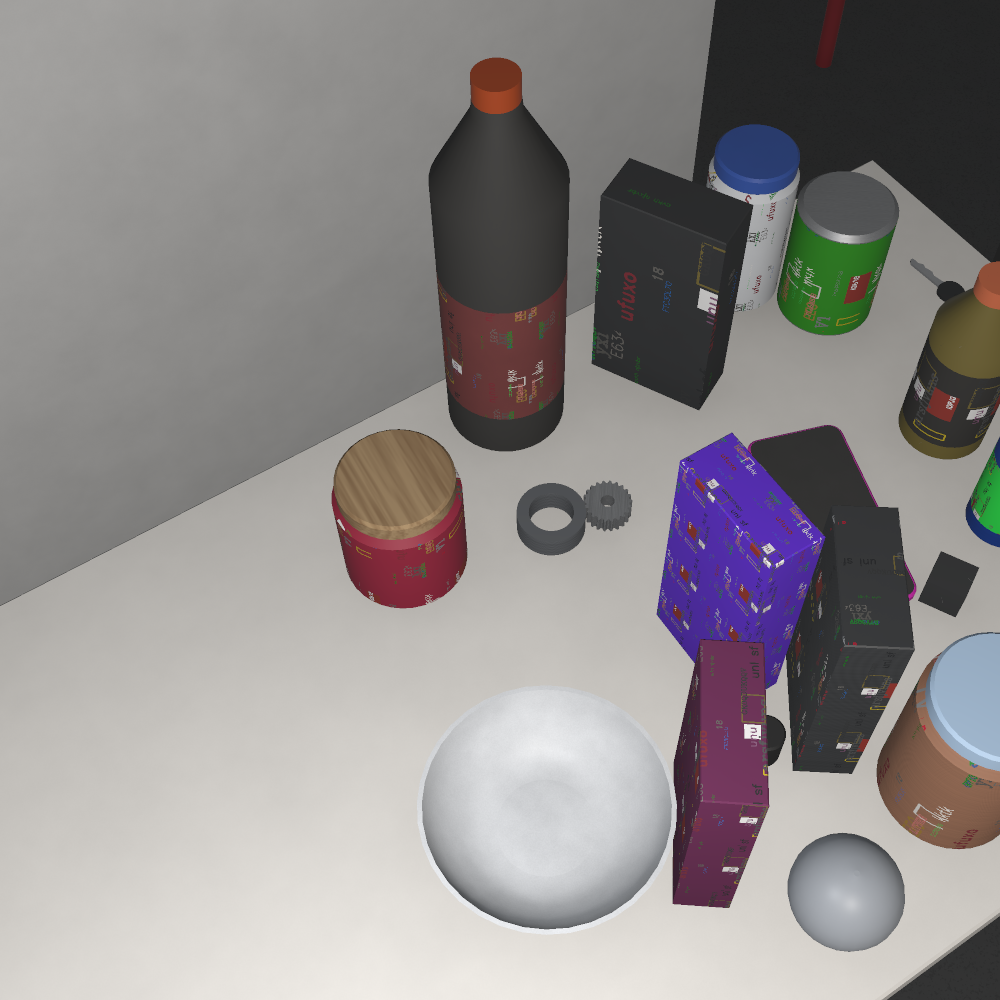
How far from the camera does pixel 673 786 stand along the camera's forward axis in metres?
0.821

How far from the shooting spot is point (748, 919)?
0.821m

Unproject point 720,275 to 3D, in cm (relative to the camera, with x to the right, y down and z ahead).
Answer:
(14.7, -15.0, 90.7)

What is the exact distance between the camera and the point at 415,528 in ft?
2.829

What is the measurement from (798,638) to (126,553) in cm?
47.3

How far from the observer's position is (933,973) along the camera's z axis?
5.016 feet

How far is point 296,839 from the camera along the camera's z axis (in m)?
0.854

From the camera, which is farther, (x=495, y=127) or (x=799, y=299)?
(x=799, y=299)

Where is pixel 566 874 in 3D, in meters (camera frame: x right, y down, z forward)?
(0.041, 0.230, 0.834)

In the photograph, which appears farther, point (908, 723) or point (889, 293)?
point (889, 293)

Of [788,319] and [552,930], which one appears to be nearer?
[552,930]

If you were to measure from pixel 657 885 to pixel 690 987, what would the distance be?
2.46 inches

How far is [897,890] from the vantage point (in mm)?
773

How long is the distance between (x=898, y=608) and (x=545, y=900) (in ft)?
0.905

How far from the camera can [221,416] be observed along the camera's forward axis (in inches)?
51.92

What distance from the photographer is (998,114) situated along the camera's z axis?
2.300 metres

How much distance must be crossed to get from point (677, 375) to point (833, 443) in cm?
12.5

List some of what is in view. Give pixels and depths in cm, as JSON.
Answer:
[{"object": "bowl", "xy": [546, 809], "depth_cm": 85.7}, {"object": "bottle", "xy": [501, 265], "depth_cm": 84.8}]
